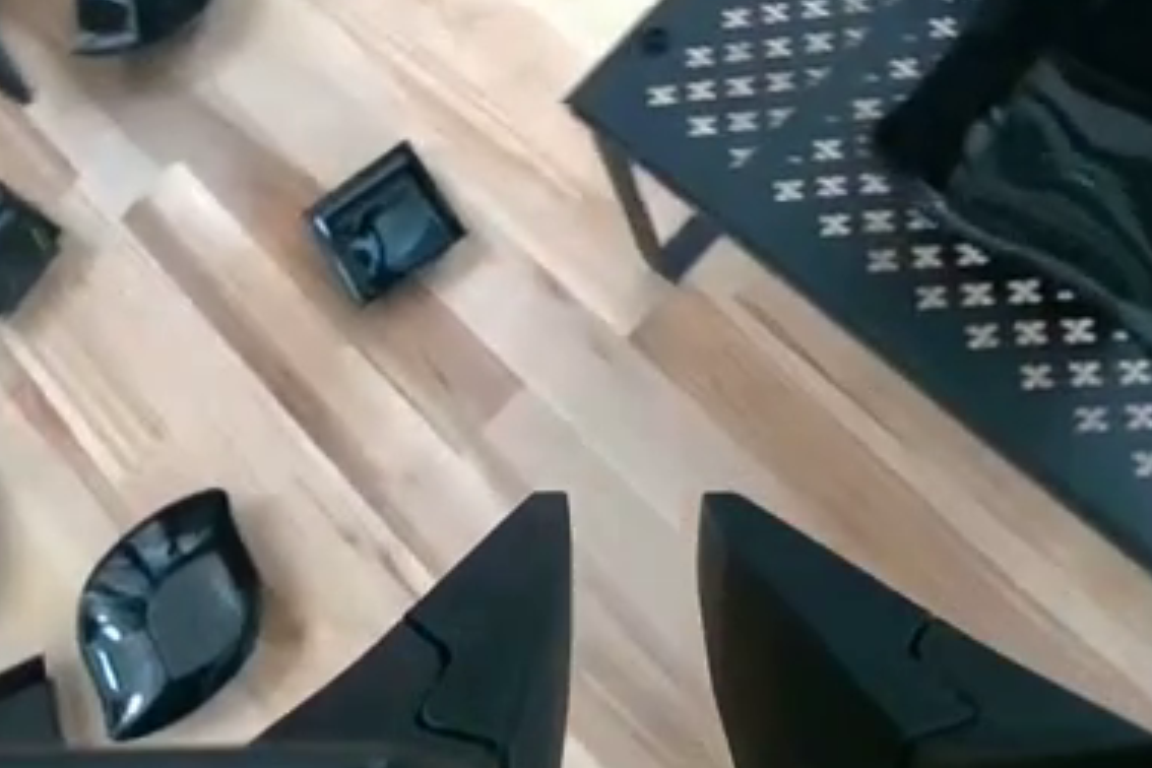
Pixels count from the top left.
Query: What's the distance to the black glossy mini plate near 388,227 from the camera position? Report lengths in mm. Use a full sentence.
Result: Measured from the camera, the black glossy mini plate near 388,227 is 466mm away.
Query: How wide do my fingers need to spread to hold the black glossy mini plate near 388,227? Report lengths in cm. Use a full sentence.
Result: The estimated width of the black glossy mini plate near 388,227 is 6.2cm.
